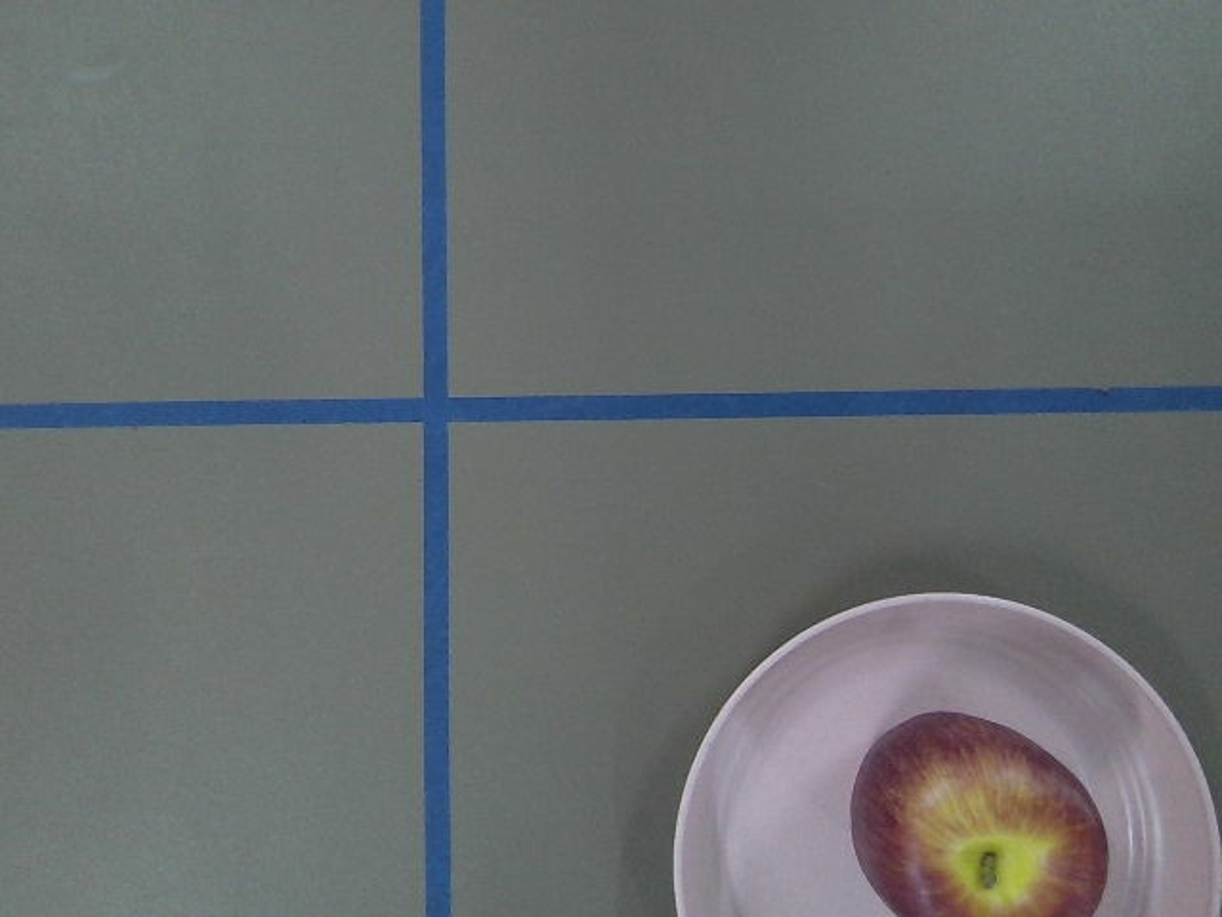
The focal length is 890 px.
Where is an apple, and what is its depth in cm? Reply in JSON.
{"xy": [974, 826], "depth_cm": 27.9}
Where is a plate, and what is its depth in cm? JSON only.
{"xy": [760, 839], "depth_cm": 34.7}
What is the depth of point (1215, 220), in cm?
35.8
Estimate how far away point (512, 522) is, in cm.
35.9
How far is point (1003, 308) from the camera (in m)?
0.359
